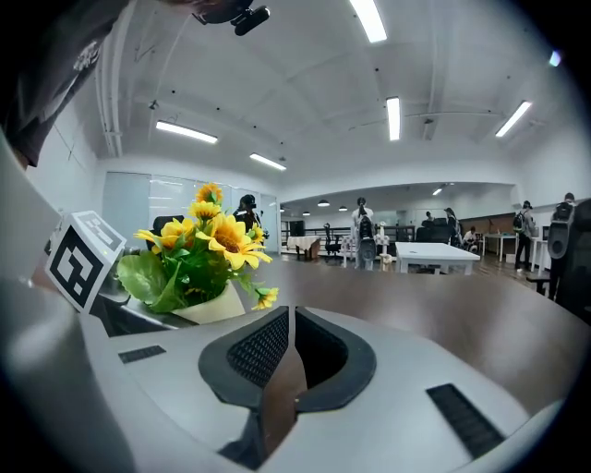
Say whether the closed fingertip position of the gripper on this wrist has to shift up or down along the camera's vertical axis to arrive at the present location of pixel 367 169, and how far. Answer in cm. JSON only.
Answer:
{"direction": "up", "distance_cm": 204.0}

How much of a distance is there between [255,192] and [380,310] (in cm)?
492.7

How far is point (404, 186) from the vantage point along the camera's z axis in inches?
126.99

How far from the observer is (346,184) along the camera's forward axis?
4084 mm

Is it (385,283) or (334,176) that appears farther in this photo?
(334,176)

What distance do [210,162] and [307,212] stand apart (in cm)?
441.4

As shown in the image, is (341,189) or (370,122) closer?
(370,122)

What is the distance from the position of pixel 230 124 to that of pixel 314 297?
4021 millimetres

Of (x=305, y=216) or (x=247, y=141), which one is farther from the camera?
(x=305, y=216)

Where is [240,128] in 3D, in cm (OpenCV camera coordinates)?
(-139.4, -271.4, 289.8)

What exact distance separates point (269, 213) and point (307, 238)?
6.451 feet

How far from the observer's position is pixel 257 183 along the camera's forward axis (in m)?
4.658

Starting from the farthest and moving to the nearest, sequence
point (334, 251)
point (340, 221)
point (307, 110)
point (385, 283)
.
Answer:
point (340, 221), point (334, 251), point (307, 110), point (385, 283)

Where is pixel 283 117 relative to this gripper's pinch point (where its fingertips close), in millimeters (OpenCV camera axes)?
(-299, -2924, 2687)

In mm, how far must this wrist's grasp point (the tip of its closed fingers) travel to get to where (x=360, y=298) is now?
397

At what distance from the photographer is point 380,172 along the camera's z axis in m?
3.487

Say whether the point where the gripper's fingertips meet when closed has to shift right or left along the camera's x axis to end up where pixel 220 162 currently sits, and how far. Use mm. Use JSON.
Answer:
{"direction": "left", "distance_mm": 2230}

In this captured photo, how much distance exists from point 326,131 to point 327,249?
11.093 feet

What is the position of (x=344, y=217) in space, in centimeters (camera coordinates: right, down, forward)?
(218.3, -81.9, 598.1)

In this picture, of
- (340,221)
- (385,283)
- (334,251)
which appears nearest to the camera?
(385,283)

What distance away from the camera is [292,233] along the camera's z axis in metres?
4.371

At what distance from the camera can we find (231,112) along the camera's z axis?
2.421 m

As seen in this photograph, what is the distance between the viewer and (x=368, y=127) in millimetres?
2874

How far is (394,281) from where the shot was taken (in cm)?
47.9

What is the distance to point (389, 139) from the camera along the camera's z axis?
3112 millimetres

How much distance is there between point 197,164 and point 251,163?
1802mm

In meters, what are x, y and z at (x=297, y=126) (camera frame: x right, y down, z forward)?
(0.056, -2.878, 3.110)
